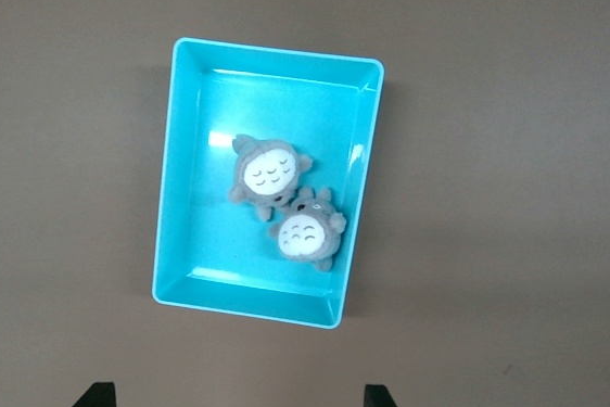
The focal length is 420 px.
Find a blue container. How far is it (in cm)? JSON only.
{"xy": [167, 202], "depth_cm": 54.0}
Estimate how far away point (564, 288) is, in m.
0.599
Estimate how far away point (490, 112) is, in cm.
56.2
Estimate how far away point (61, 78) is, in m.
0.590
